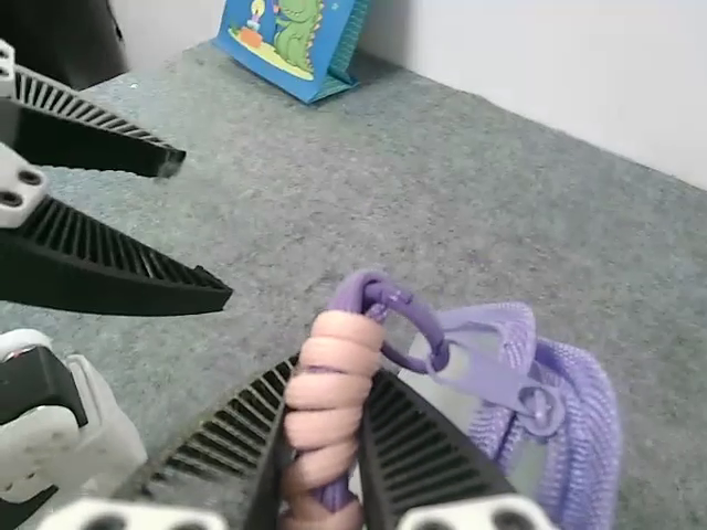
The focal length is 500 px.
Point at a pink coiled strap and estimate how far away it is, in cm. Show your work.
Pixel: (328, 391)
Opposite edges: (286, 417), (360, 425)
Size in the image = √((360 - 286)² + (425 - 417)²) = 74 px
Physical size ≈ 1.5 cm
Distance from the camera = focal length × physical size / size in the image = 500 × 1.5 / 74 = 10.1 cm
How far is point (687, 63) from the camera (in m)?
0.465
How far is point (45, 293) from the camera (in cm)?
13.7
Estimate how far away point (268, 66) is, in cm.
61.4
